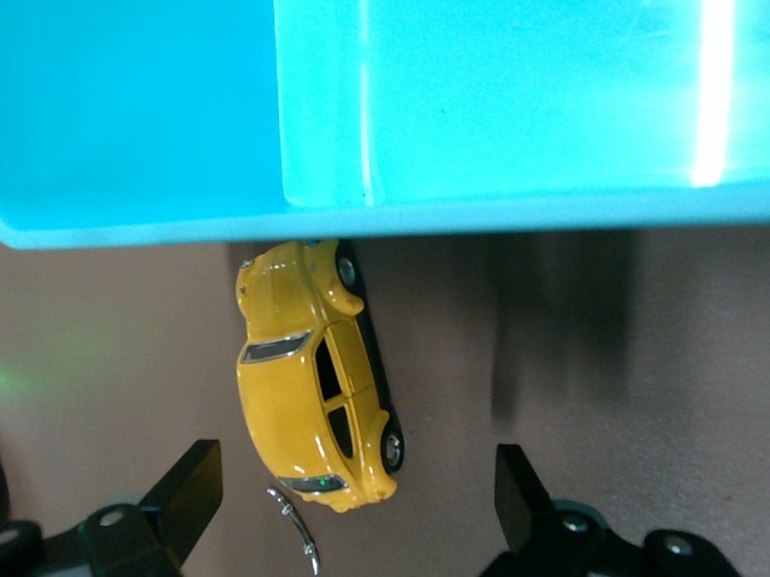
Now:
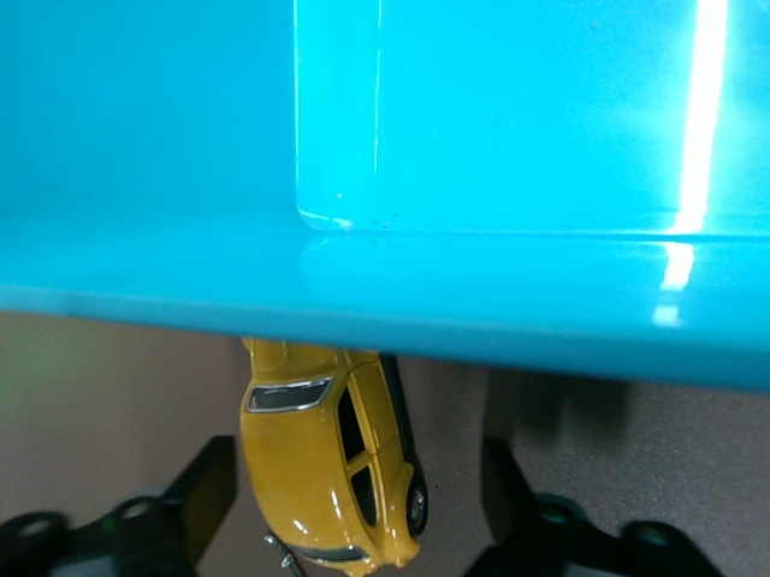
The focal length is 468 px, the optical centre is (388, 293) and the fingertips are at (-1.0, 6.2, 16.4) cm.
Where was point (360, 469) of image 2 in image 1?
[336, 408]
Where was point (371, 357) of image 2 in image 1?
[348, 317]
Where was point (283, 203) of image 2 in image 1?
[267, 187]
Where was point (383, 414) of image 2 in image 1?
[358, 365]
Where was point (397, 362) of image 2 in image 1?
[374, 325]
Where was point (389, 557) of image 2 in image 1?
[367, 490]
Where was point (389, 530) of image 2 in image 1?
[365, 465]
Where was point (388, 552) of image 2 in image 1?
[366, 485]
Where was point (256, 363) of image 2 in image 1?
[251, 326]
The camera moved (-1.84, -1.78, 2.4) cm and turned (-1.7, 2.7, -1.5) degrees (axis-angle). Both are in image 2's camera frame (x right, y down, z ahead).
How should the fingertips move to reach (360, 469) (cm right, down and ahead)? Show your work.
In image 1: (336, 408)
Lens distortion: small
With the camera's turn undone = (336, 408) rotated by (1.7, -2.7, 1.5) degrees = (311, 392)
Shift in y = 392 − 469 = -77 px
Pixels from centre = 392 − 293 = 99 px
Depth = (focal length × move down − pixels from centre × move ahead) ÷ shift = (468 × (-1.78) − 99 × 2.4) ÷ (-77) = (-833.04 − 237.6) ÷ (-77) = -1070.64 ÷ (-77) = 13.9 cm
Right of the camera = (x − centre x) × depth ÷ focal length = (360 − 388) × 13.9 ÷ 468 = -0.8 cm
Down from the camera = (y − centre y) × depth ÷ focal length = (469 − 293) × 13.9 ÷ 468 = 5.2 cm
Offset = (right, down, depth) − fingertips = (-0.8, 5.2, 13.9) − (-1.0, 6.2, 16.4) = (0.2, -1.0, -2.5) cm
Between the fingers? maybe
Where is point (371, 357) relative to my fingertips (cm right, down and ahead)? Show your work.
In image 1: (348, 317)
Lens distortion: small
With the camera's turn undone = (348, 317) rotated by (1.7, -2.7, 1.5) degrees = (325, 302)
Shift in y = 302 − 357 = -55 px
Pixels from centre = 302 − 293 = 9 px
Depth = (focal length × move down − pixels from centre × move ahead) ÷ shift = (468 × (-1.78) − 9 × 2.4) ÷ (-55) = (-833.04 − 21.6) ÷ (-55) = -854.64 ÷ (-55) = 15.5 cm
Right of the camera = (x − centre x) × depth ÷ focal length = (371 − 388) × 15.5 ÷ 468 = -0.6 cm
Down from the camera = (y − centre y) × depth ÷ focal length = (357 − 293) × 15.5 ÷ 468 = 2.1 cm
Offset = (right, down, depth) − fingertips = (-0.6, 2.1, 15.5) − (-1.0, 6.2, 16.4) = (0.4, -4.1, -0.9) cm
Between the fingers? no
